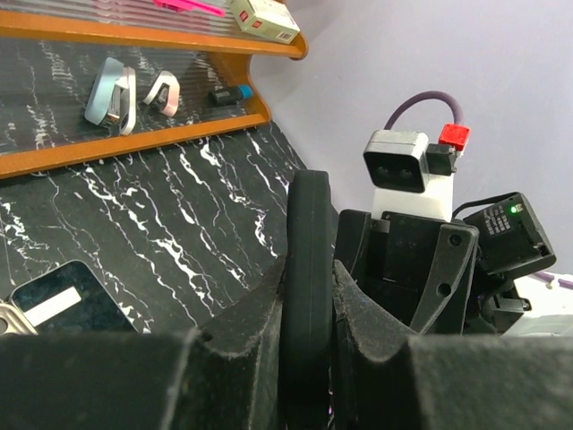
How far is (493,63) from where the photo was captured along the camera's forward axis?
61.2cm

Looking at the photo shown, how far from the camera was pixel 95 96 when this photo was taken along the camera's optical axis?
460 millimetres

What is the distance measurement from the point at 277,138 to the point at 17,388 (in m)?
0.771

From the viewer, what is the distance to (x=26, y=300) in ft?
1.140

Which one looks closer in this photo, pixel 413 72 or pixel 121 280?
pixel 121 280

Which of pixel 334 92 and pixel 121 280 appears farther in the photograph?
pixel 334 92

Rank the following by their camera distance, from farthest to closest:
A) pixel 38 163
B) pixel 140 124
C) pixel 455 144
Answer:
pixel 140 124 > pixel 38 163 > pixel 455 144

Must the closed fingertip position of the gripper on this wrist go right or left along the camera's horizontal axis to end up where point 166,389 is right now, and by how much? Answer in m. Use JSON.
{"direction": "left", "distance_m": 0.019}

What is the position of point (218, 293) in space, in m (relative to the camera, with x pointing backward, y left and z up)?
(-0.502, 0.085, -0.100)

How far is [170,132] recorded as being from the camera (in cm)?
55.2

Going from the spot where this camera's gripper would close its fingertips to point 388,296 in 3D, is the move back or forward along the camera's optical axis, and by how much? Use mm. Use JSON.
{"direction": "forward", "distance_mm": 127}

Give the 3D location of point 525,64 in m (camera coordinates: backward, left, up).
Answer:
(-0.590, -0.383, 0.241)

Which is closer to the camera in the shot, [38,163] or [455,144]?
[455,144]

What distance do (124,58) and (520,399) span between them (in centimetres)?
66.0

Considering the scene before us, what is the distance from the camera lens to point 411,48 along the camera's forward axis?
0.666 m

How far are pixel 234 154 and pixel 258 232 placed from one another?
0.145 m

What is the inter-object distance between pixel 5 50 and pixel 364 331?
550 millimetres

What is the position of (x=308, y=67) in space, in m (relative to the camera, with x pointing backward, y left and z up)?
(-0.772, -0.045, 0.294)

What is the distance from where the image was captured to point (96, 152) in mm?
454

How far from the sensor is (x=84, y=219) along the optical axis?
1.408ft

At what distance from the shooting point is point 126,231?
45.6cm

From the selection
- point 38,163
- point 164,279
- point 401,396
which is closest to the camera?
point 401,396

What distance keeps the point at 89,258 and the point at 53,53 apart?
0.279m

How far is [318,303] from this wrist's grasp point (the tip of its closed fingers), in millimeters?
51

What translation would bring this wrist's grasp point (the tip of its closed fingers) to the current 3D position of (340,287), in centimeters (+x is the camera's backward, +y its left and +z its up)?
(4.1, -0.6, -0.1)

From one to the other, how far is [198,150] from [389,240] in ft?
1.319

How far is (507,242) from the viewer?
1.007ft
